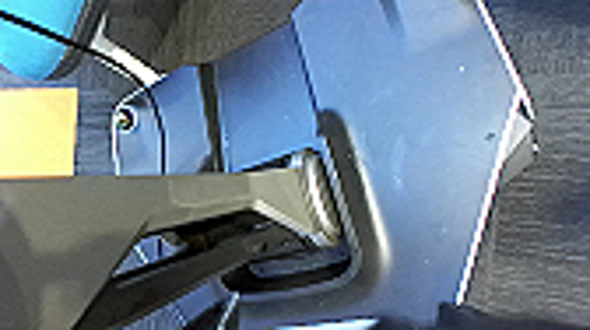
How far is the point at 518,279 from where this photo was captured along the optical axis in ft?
1.817

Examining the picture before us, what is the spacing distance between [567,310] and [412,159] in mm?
436

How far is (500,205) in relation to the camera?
564mm

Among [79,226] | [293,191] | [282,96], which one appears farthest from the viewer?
[282,96]

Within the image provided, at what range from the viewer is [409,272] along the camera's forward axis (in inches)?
14.79

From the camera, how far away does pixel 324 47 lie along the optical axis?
463 mm

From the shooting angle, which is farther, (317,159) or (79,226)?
(317,159)

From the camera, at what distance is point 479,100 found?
369 millimetres

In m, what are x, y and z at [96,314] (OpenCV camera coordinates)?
(-0.088, 0.068, 0.142)

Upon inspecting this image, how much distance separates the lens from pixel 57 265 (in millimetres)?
127

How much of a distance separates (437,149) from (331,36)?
0.225 meters

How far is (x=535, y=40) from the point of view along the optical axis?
54.1 centimetres

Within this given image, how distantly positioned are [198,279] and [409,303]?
28.0 centimetres

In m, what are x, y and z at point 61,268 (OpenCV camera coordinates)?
(-0.094, 0.042, 0.127)

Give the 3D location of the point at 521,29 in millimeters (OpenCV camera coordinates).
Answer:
(424, -249, 549)

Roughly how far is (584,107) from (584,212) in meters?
0.178

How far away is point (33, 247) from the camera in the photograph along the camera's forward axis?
0.120 m

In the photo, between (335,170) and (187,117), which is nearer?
(335,170)

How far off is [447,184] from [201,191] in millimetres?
297

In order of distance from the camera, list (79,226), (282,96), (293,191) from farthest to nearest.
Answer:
1. (282,96)
2. (293,191)
3. (79,226)

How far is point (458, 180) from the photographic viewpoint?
36.6cm

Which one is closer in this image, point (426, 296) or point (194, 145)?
point (426, 296)

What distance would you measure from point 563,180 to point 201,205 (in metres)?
0.619
